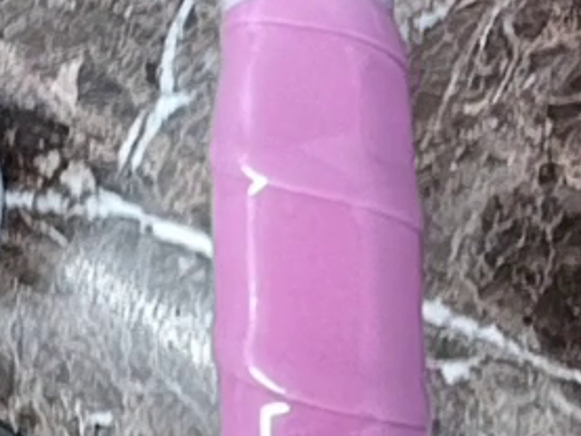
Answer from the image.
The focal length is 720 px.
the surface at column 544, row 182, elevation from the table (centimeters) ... 0.0
